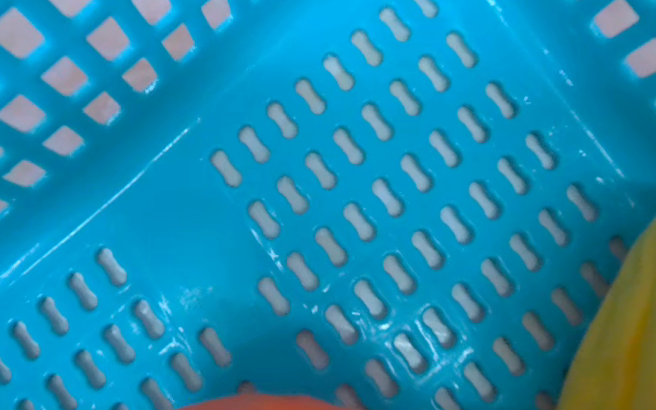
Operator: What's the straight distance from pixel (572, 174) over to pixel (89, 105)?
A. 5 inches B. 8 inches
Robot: A. 5 inches
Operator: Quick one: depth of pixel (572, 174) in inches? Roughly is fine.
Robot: 5 inches
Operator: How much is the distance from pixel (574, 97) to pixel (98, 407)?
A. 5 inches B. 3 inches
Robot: A. 5 inches
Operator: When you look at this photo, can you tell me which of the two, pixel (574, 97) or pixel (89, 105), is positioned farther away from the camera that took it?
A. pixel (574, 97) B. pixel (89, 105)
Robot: A. pixel (574, 97)
